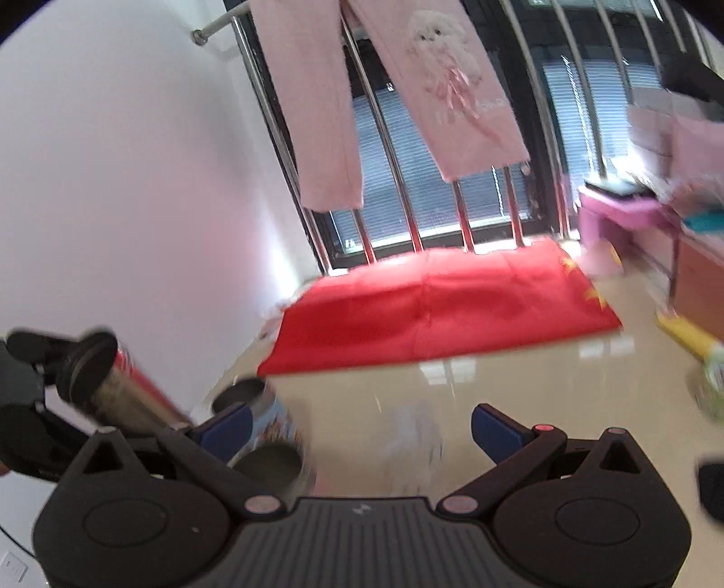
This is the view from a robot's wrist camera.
Input: What's the spatial distance between the pink stool at x=619, y=216 and the red cloth at x=443, y=312? A rough figure will do. Spell it out.
Output: four hundred five millimetres
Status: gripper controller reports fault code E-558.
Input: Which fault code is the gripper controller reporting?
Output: The gripper controller is reporting fault code E-558.
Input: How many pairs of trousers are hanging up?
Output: One pair
Input: I'm trying to tell which is farther from the camera, the surface at x=517, y=330 or the surface at x=579, y=263.
Output: the surface at x=579, y=263
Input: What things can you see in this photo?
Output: I can see pink trousers, metal bars, windows with blinds, a red cloth, a white wall, some containers and a black gripper.
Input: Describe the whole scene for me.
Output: A black gripper reaches into view over a shiny beige surface, with a white wall on the left and barred windows at the back. Clothing hangs near the bars above a cloth spread on the surface. Various household items are gathered along the right side, and a few containers stand on the left.
Input: What's the z-distance of the surface at x=310, y=293 from the camera? A rough figure will do. Spell it out.
Output: eight hundred four millimetres
